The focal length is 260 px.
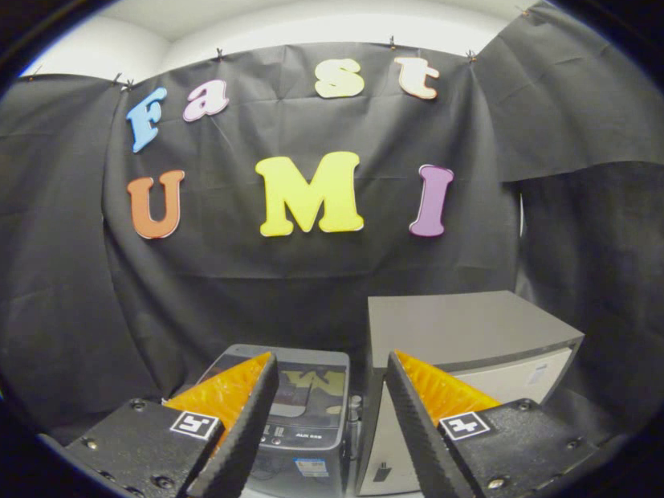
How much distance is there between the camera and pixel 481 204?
67.1 centimetres

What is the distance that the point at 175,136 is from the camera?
62.8 centimetres

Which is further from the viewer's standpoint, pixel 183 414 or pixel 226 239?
pixel 226 239

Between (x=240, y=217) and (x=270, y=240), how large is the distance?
0.378 ft

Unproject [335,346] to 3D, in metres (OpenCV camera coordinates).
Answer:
(0.009, 0.356, 0.771)

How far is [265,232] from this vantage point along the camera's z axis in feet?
2.27

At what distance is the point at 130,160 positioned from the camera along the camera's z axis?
0.65 m

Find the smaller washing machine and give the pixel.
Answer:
(302, 427)

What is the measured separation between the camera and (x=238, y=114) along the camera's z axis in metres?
0.62

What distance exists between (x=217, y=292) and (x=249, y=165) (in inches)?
17.89

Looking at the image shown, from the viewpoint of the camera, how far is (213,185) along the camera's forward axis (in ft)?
2.20

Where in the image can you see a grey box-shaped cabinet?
[470,340]

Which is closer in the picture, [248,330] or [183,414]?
[183,414]

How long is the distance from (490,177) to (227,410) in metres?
0.84

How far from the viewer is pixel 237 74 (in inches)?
22.74

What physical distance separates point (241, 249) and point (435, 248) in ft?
1.84

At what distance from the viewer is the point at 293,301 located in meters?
0.75

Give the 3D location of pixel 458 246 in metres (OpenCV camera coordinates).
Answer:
(0.375, -0.008, 0.702)
